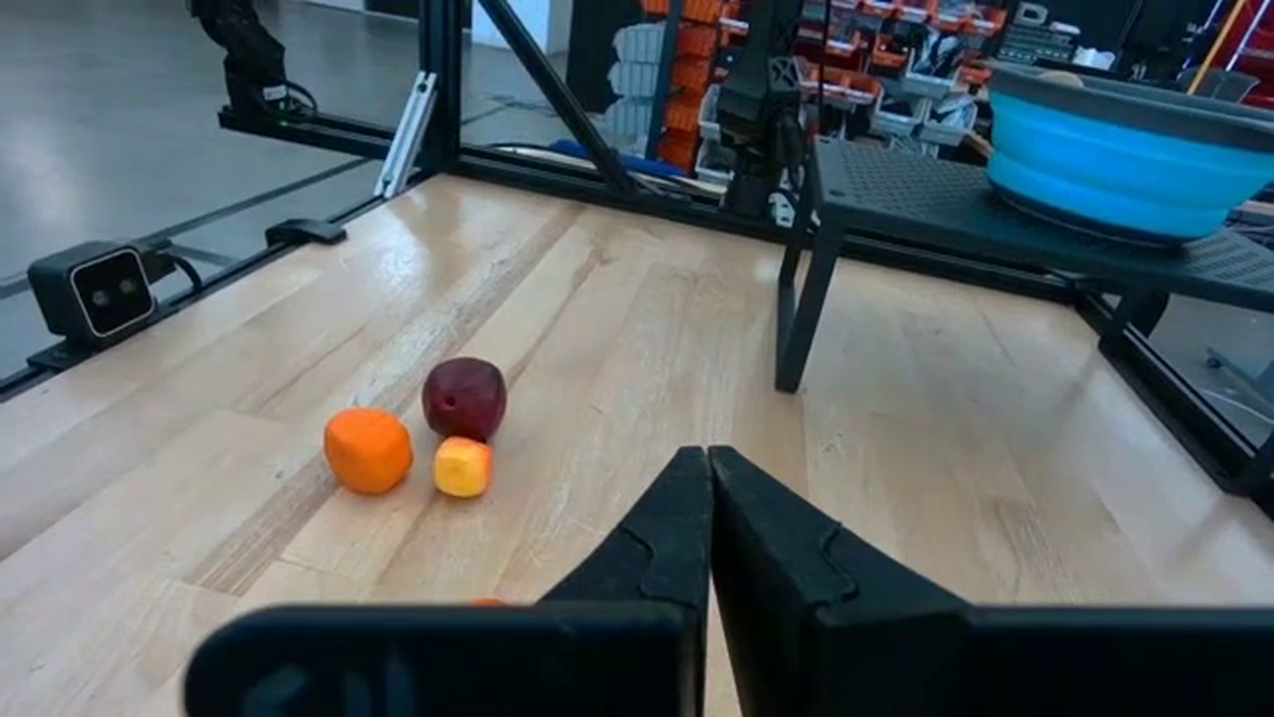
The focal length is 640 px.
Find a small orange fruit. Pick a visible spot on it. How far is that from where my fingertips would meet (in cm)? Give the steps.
Where the fingertips would meet: at (702, 471), depth ~ 10.9 cm
Small orange fruit: at (365, 435), depth ~ 30.3 cm
Forward = object depth - fingertip depth = 30.3 - 10.9 = 19.4 cm
Right of the fingertips ~ -14.1 cm
Down from the fingertips ~ 1.6 cm
Distance = sqrt(forward**2 + right**2 + down**2) = sqrt(19.4**2 + (-14.1)**2 + 1.6**2) = 24.0 cm
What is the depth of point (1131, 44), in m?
3.679
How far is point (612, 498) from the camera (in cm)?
34.1
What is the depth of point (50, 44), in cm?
399.7
